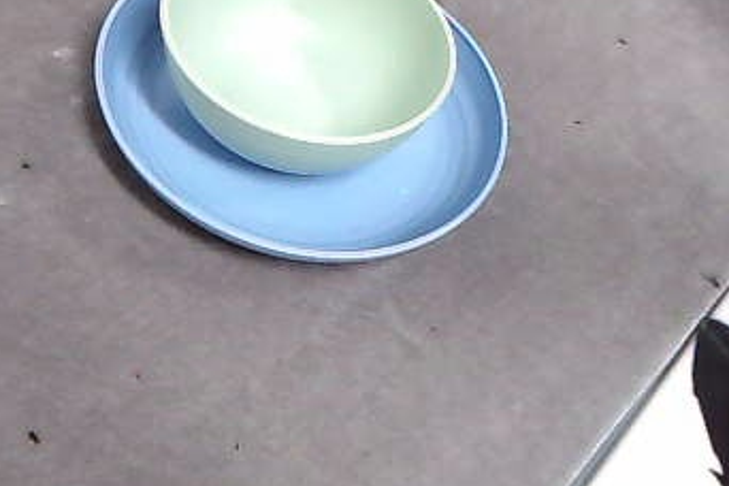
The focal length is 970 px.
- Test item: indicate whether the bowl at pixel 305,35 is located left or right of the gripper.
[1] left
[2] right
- [1] left
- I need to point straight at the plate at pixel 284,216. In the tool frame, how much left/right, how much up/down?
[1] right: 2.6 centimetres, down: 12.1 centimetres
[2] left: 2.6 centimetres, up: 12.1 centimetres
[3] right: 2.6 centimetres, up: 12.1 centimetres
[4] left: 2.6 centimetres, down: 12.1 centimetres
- [4] left: 2.6 centimetres, down: 12.1 centimetres
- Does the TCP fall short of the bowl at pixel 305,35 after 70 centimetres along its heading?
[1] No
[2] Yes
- [1] No
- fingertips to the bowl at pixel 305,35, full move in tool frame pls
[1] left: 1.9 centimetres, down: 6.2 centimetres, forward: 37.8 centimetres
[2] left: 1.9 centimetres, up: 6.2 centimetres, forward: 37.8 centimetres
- [1] left: 1.9 centimetres, down: 6.2 centimetres, forward: 37.8 centimetres
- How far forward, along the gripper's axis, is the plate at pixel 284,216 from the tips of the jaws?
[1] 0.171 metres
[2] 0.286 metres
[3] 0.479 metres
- [2] 0.286 metres
